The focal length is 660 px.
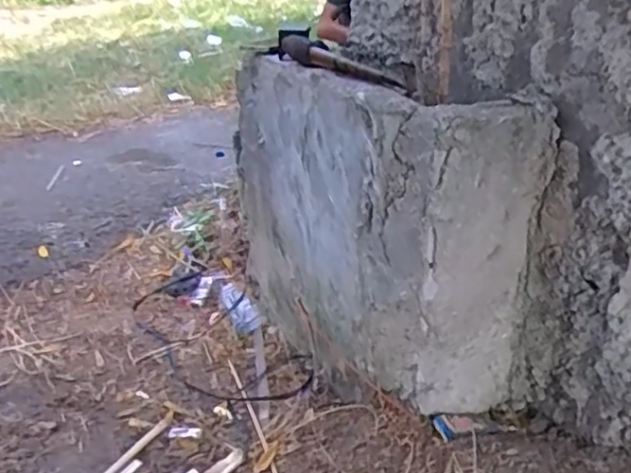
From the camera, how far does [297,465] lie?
1.12 m

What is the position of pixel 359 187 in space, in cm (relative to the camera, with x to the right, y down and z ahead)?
(6.9, -7.7, 104.3)

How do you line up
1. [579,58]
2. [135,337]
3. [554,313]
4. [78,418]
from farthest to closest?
[135,337] > [78,418] > [554,313] > [579,58]

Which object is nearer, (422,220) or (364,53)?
(422,220)

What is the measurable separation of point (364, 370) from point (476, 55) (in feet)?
1.91

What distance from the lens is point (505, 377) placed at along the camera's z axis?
46.74 inches

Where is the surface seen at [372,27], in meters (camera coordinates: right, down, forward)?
(0.119, -0.437, 1.386)

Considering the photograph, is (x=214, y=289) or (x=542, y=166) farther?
(x=214, y=289)

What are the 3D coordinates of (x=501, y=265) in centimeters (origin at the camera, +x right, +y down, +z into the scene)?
(30.5, 4.7, 107.8)

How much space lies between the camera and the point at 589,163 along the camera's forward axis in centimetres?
96.3

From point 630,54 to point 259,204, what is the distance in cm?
88.0

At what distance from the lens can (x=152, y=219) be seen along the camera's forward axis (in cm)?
191.6

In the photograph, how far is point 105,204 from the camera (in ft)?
6.59

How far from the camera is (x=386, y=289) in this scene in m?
1.06

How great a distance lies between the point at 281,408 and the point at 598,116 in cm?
75.2

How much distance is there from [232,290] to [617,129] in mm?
947

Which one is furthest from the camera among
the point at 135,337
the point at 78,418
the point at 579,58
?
the point at 135,337

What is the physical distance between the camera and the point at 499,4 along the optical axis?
1.07 metres

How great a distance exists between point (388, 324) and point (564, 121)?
420 millimetres

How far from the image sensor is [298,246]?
133.0 centimetres

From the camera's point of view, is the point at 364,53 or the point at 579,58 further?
the point at 364,53

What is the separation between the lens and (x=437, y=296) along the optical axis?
103.8 cm

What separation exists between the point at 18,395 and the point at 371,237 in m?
0.81
